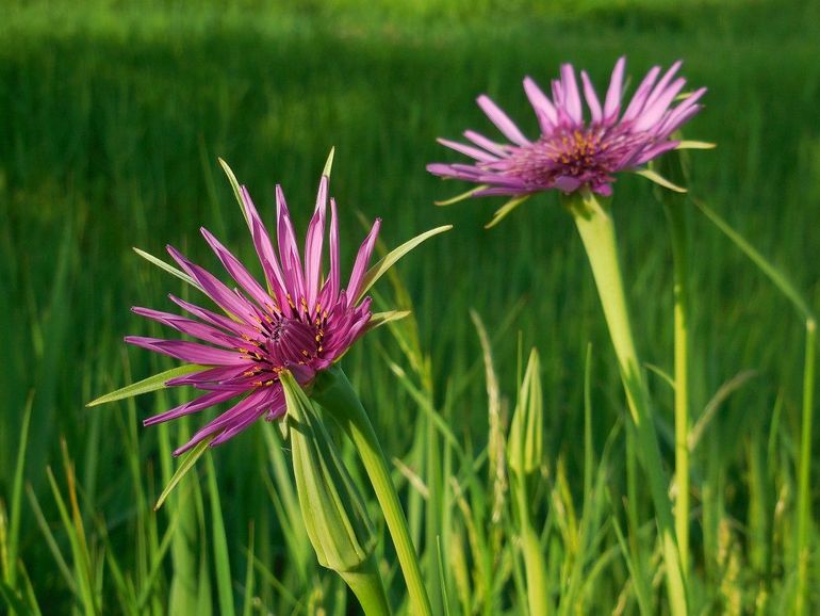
The estimated depth of the green leaf near (759, 261) from the camera is 28.5 cm.
Ranking the flower stalk near (681, 342) and the purple petal near (315, 243) by depth, the farther comes out as the flower stalk.
Subtracting the depth of the point at (253, 365) from that of the point at (581, 194) gives 5.4 cm.
